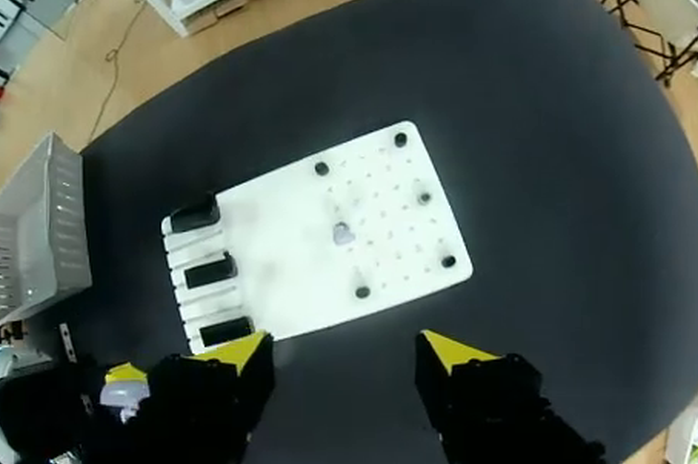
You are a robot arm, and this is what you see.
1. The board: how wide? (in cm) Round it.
Approximately 16 centimetres
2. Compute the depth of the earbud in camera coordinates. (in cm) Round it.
Approximately 27 centimetres
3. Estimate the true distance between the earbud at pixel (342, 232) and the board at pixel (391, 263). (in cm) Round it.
Approximately 5 centimetres
